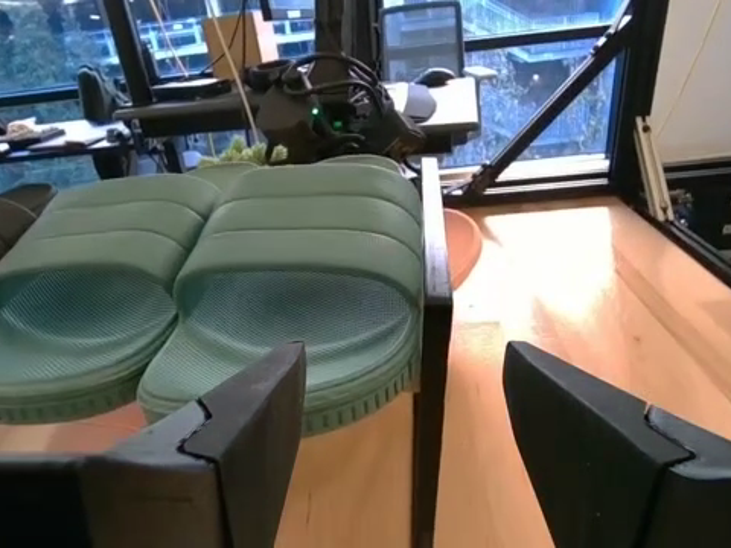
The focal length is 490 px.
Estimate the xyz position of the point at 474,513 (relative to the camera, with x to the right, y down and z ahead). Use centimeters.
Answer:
(6.8, 14.9, 30.3)

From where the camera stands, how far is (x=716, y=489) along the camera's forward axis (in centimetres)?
5.1

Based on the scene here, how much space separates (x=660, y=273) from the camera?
537mm

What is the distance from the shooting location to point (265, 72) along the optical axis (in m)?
1.05

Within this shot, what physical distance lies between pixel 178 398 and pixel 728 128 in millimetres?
3219

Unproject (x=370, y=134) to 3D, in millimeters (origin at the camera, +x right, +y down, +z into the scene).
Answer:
(6, -155, 551)

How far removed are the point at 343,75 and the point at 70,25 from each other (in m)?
3.05

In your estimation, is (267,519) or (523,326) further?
(523,326)

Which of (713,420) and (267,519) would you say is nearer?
(267,519)

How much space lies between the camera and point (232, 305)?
209 mm

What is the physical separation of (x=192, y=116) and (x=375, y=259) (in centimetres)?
101.5

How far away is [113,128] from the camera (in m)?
2.12

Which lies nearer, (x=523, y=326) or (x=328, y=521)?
(x=328, y=521)

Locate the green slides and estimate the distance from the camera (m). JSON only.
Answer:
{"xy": [209, 289], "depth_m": 0.204}

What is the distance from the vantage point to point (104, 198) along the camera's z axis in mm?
250

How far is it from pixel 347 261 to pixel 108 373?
9.6 cm

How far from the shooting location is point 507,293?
1.747 ft

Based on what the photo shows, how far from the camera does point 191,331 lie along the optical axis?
0.656ft
